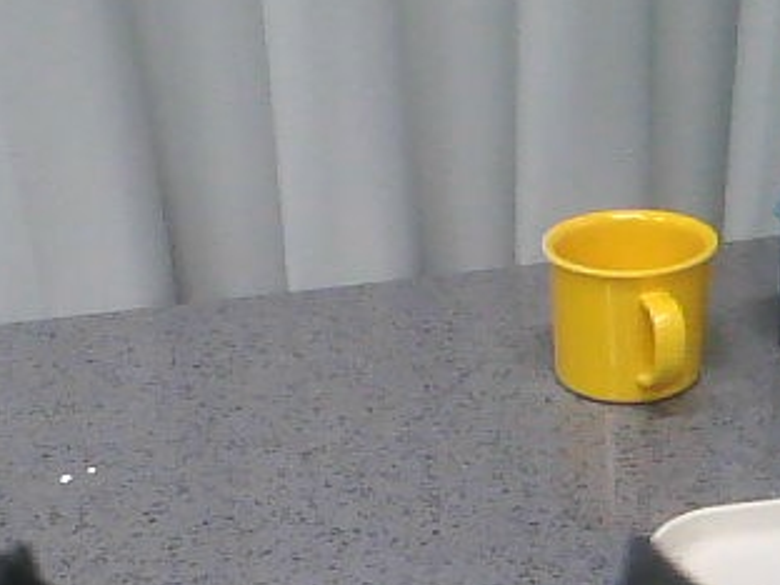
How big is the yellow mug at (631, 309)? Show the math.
Physical span ≈ 9.4 cm
Endpoints: (631, 211), (631, 401)
Span in the image = 401 - 211 = 190 px
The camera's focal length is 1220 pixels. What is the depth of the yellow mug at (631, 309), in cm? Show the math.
Distance from the camera = focal length × physical span / span in the image = 1220 × 9.4 / 190 = 60.4 cm
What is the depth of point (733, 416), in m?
0.548
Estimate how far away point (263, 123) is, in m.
0.696
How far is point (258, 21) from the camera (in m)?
0.669
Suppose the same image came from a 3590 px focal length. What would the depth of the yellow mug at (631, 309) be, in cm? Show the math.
Distance from the camera = focal length × physical span / span in the image = 3590 × 9.4 / 190 = 177.6 cm
